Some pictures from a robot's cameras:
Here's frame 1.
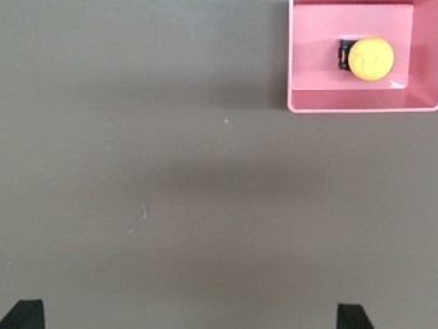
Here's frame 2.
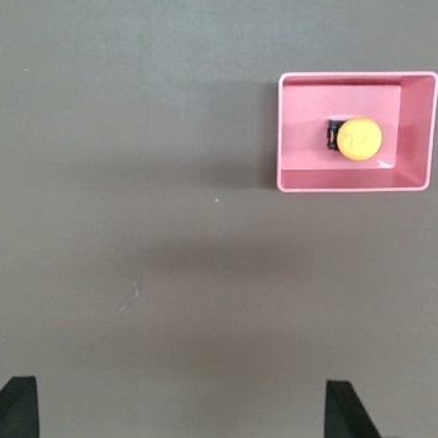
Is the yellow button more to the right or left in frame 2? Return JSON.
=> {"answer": "right"}
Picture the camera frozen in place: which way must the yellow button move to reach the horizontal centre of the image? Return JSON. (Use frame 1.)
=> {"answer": "left"}
